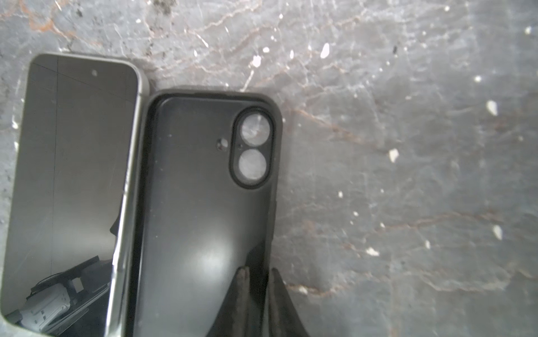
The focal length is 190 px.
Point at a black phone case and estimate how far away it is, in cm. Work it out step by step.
Position in the image: (206, 221)
Opposite edges: (138, 210), (273, 222)
Apparent size = sqrt((273 - 138)^2 + (222 - 210)^2) = 136 px
Actual size: about 7.6 cm
Depth = focal length * actual size / apparent size = 190 * 7.6 / 136 = 10.6 cm
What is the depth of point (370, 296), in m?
0.10
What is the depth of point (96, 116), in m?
0.11
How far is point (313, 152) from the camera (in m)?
0.10
